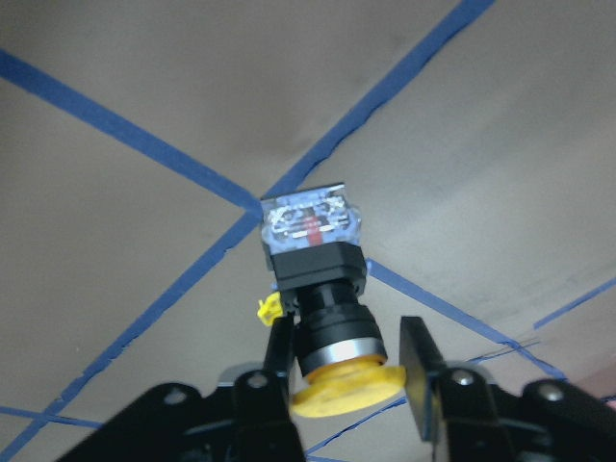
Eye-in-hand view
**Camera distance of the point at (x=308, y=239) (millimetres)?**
154 mm

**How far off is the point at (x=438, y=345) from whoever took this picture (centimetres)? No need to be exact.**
34 cm

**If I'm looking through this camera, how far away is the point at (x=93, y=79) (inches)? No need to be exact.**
7 in

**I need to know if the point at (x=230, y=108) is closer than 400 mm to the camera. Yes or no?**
yes

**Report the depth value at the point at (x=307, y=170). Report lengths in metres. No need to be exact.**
0.21 m

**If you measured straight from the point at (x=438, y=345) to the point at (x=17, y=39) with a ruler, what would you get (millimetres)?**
312 mm

